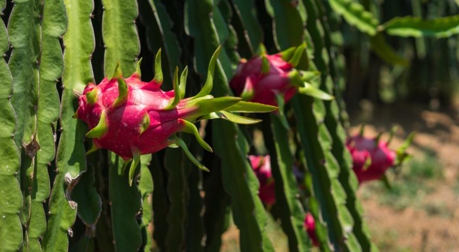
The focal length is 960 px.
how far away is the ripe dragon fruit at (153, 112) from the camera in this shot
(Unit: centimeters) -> The distance between the camera and the ripe dragon fruit at (153, 112) comes out to 79.3 centimeters.
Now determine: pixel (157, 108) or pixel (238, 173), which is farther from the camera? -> Comparing pixel (157, 108) with pixel (238, 173), the object at greater depth is pixel (238, 173).
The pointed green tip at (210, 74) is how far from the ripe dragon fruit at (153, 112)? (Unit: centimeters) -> The straight-line distance between the ripe dragon fruit at (153, 112) and the pointed green tip at (210, 74) is 5.7 centimeters.
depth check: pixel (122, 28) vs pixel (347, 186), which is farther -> Comparing pixel (122, 28) with pixel (347, 186), the object at greater depth is pixel (347, 186).
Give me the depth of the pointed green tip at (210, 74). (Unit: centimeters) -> The estimated depth of the pointed green tip at (210, 74) from the camera is 80.4 centimeters.
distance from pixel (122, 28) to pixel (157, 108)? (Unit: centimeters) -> The straight-line distance between pixel (122, 28) and pixel (157, 108) is 12.7 centimeters.
